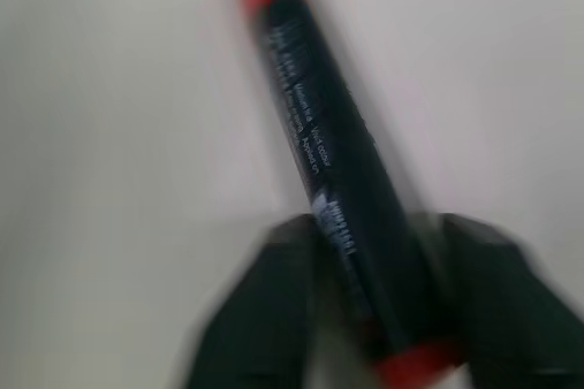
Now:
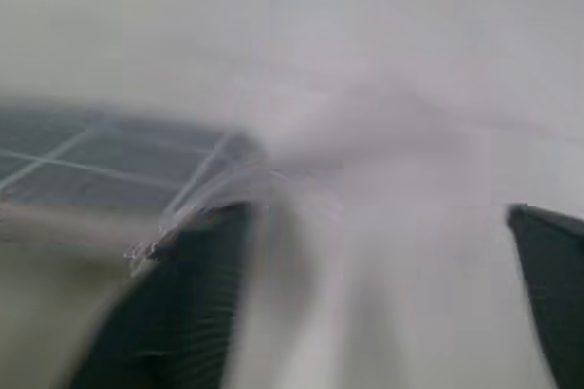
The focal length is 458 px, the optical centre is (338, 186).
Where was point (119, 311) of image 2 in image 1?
on the gripper
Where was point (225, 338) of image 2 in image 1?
on the gripper
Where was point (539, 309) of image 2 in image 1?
on the gripper
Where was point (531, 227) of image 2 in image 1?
on the gripper
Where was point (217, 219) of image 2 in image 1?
on the gripper
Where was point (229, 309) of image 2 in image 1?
on the gripper
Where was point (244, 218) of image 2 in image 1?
on the gripper
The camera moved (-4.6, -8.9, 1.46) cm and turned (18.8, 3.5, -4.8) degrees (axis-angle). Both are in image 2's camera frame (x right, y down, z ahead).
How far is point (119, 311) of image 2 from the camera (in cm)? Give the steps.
Same point in image 1: it moves with the camera, so can't triangulate
Depth ≈ 6.3 cm
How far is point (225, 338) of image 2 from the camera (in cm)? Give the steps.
Same point in image 1: it moves with the camera, so can't triangulate
Depth ≈ 7.9 cm
